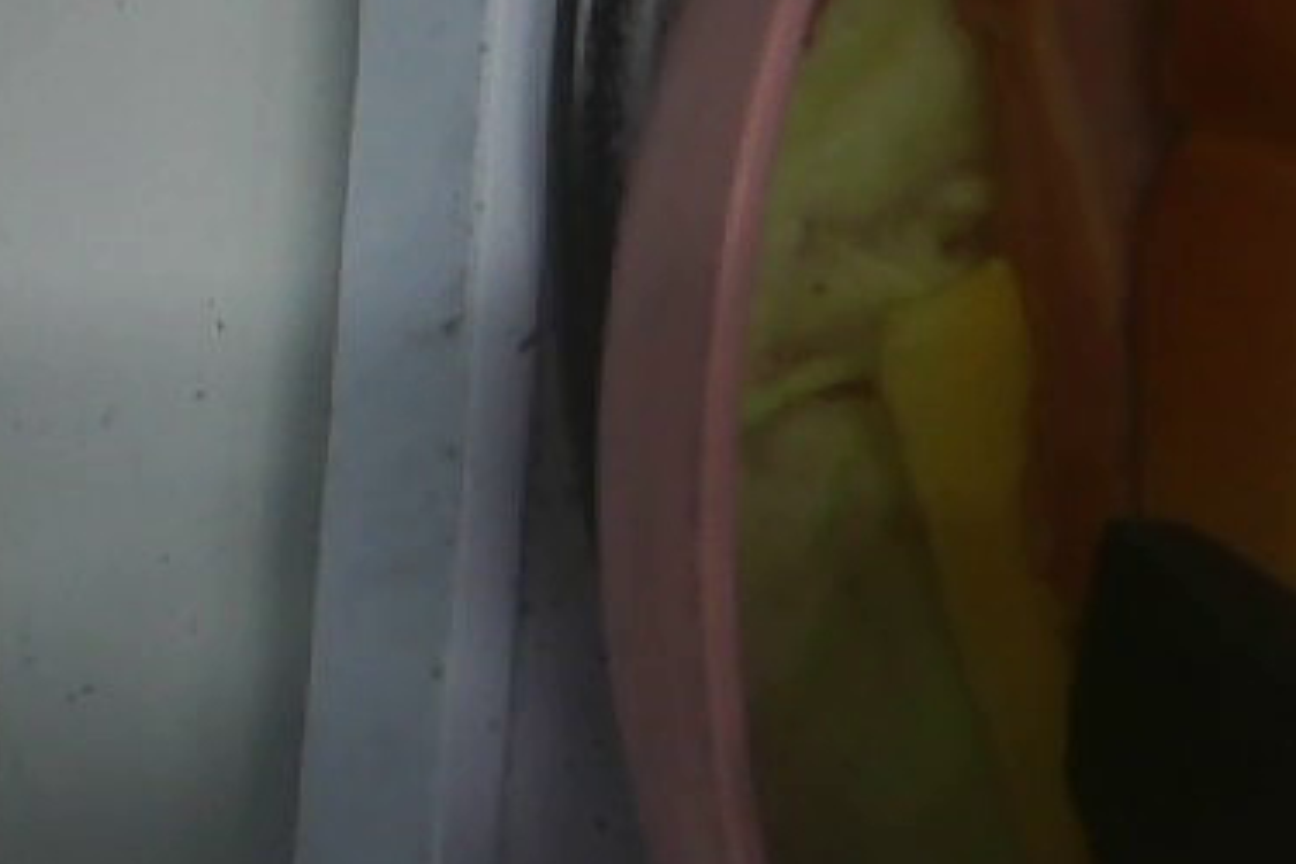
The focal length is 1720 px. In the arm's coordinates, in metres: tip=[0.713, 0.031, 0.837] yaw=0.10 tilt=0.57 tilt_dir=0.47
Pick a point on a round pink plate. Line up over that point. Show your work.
Round pink plate: at (668, 582)
Where the gripper would land: (103, 360)
Error right in the picture ≈ 0.017 m
Error up in the picture ≈ -0.002 m
Picture right, in the arm's axes = (cos(yaw), sin(yaw)) = (cos(0.10), sin(0.10)) = (0.995, 0.100)
Picture up, in the arm's axes = (-sin(yaw), cos(yaw)) = (-0.100, 0.995)
Move = error right × picture right + error up × picture up = 0.017 × (0.995, 0.100) + (-0.002) × (-0.100, 0.995) = (0.017, 0.000) m
Target = tip + move = (0.713, 0.031) + (0.017, 0.000) = (0.730, 0.031) m
Distance to move = √(0.017² + 0.000²) = 0.017 m
Lined up to begin with (within 0.02 m)? 0.017 < 0.02, so yes
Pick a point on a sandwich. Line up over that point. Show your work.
Sandwich: at (1052, 475)
Where the gripper would land: (103, 360)
Error right in the picture ≈ 0.063 m
Error up in the picture ≈ -0.001 m
Picture right, in the arm's axes = (cos(yaw), sin(yaw)) = (cos(0.10), sin(0.10)) = (0.995, 0.100)
Picture up, in the arm's axes = (-sin(yaw), cos(yaw)) = (-0.100, 0.995)
Move = error right × picture right + error up × picture up = 0.063 × (0.995, 0.100) + (-0.001) × (-0.100, 0.995) = (0.063, 0.005) m
Target = tip + move = (0.713, 0.031) + (0.063, 0.005) = (0.776, 0.036) m
Distance to move = √(0.063² + 0.005²) = 0.063 m
Lined up to begin with (within 0.02 m)? 0.063 ≥ 0.02, so no
